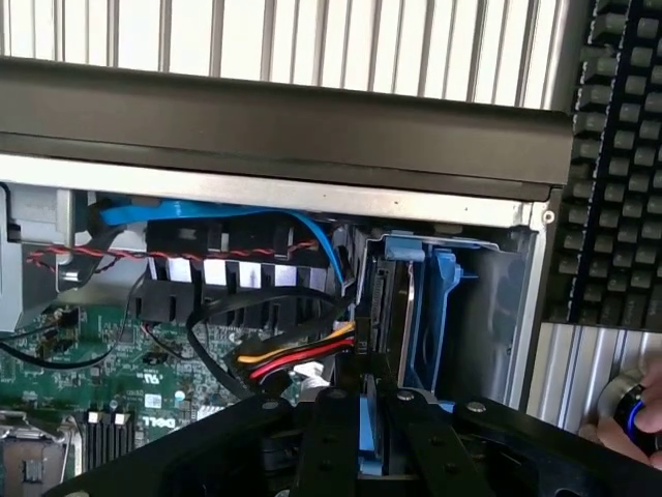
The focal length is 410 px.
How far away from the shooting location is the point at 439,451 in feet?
0.256

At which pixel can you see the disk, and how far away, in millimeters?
(390, 311), 185 millimeters

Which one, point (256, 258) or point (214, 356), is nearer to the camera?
point (256, 258)

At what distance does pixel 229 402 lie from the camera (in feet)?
1.089

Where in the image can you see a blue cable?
[233, 210]

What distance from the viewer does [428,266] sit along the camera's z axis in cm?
22.3

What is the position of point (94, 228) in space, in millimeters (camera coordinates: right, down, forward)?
(-109, -11, 187)

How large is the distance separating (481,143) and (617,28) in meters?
0.221

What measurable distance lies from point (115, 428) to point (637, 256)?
17.02 inches

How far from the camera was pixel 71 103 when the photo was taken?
152 mm

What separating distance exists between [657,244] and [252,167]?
0.319 meters

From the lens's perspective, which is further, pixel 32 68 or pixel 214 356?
pixel 214 356

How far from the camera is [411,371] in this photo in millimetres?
221

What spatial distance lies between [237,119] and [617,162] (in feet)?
0.924

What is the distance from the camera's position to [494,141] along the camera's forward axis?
6.18 inches

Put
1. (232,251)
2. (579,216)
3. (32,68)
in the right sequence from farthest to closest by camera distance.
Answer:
(579,216) > (232,251) > (32,68)

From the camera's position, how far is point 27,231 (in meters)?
0.231

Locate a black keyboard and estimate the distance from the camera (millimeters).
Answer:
(622,154), 296 millimeters

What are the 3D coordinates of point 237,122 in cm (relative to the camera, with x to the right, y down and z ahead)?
(-3.5, -4.9, 15.3)

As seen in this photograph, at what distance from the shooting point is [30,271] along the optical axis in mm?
237
